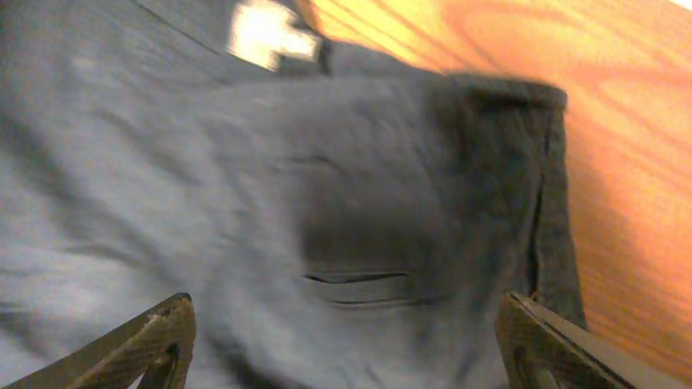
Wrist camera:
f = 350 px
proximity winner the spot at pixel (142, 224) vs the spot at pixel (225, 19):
The spot at pixel (142, 224)
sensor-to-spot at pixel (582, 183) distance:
23.8 centimetres
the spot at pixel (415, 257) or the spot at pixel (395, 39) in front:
The spot at pixel (415, 257)
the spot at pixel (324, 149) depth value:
22.9 centimetres
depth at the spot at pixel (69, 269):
20.0 centimetres
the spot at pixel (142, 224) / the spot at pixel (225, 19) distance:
14.9 centimetres
